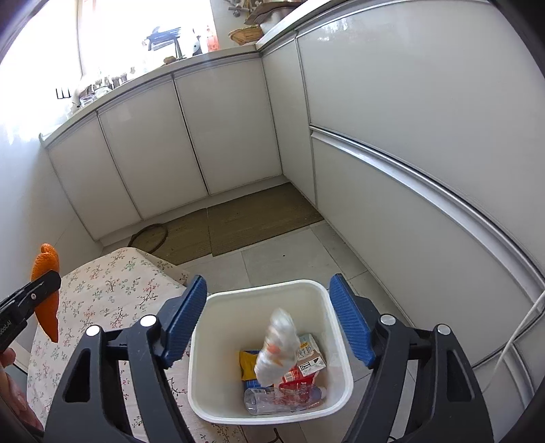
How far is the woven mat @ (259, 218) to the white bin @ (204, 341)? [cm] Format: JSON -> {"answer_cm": 69.5}
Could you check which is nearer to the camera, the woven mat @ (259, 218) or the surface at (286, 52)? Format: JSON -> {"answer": "surface at (286, 52)"}
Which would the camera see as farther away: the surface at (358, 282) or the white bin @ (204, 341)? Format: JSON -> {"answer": "surface at (358, 282)"}
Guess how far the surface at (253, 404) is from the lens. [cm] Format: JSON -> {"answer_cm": 26.5}
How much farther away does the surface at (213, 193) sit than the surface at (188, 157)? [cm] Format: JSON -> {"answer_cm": 14.7}
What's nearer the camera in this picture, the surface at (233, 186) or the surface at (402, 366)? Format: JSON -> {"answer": "surface at (402, 366)"}
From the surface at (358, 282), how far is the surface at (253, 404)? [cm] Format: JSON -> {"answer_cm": 47.6}
